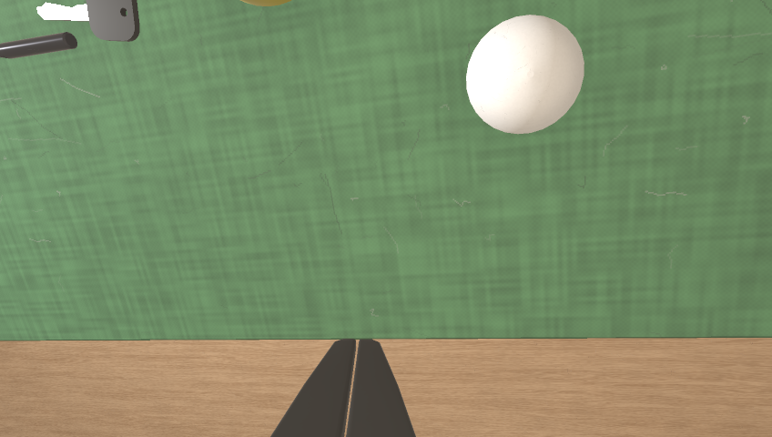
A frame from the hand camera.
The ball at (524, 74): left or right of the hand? Pretty sure it's right.
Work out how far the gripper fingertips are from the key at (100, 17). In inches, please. It measures 8.2 in.
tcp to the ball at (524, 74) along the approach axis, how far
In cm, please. 4.4 cm ahead.
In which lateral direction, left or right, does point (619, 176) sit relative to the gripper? Easy: right.
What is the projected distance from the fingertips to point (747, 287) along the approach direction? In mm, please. 63 mm from the fingertips.
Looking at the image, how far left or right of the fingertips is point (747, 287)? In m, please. Should be 0.170 m right.
